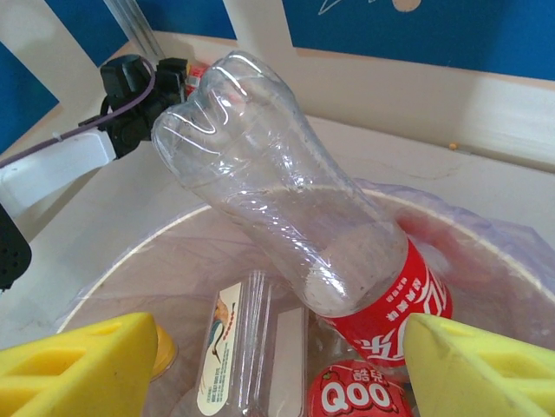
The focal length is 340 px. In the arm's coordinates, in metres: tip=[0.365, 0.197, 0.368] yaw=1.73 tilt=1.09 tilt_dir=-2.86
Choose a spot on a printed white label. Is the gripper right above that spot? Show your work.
Printed white label: at (212, 394)
Where the gripper would land: (330, 389)
Error right in the image ≈ -0.065 m
Error up in the image ≈ -0.004 m
Image right, in the arm's axes = (cos(yaw), sin(yaw)) = (cos(1.73), sin(1.73)) = (-0.159, 0.987)
Image up, in the arm's axes = (-sin(yaw), cos(yaw)) = (-0.987, -0.159)
Move = error right × image right + error up × image up = -0.065 × (-0.159, 0.987) + (-0.004) × (-0.987, -0.159) = (0.014, -0.064) m
Target = tip + move = (0.365, 0.197) + (0.014, -0.064) = (0.379, 0.133) m
Distance to move = √(0.014² + (-0.064)²) = 0.066 m
Lined up (within 0.02 m)? 0.066 ≥ 0.02, so no
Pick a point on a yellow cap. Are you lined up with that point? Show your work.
Yellow cap: at (166, 352)
Where the gripper would land: (330, 389)
Error right in the image ≈ -0.096 m
Error up in the image ≈ 0.019 m
Image right, in the arm's axes = (cos(yaw), sin(yaw)) = (cos(1.73), sin(1.73)) = (-0.159, 0.987)
Image up, in the arm's axes = (-sin(yaw), cos(yaw)) = (-0.987, -0.159)
Move = error right × image right + error up × image up = -0.096 × (-0.159, 0.987) + 0.019 × (-0.987, -0.159) = (-0.003, -0.098) m
Target = tip + move = (0.365, 0.197) + (-0.003, -0.098) = (0.362, 0.099) m
Distance to move = √((-0.003)² + (-0.098)²) = 0.098 m
Lined up (within 0.02 m)? 0.098 ≥ 0.02, so no
